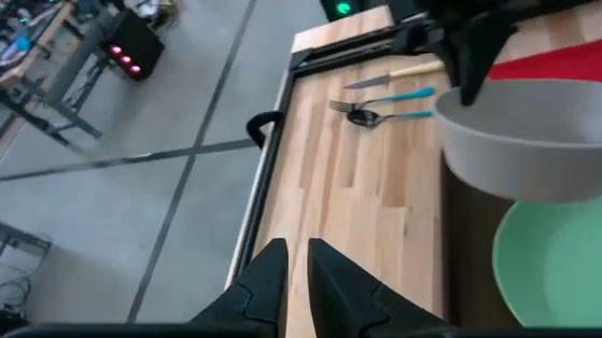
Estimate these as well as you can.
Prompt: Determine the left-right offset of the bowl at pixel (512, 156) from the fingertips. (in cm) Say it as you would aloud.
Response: right by sixteen centimetres

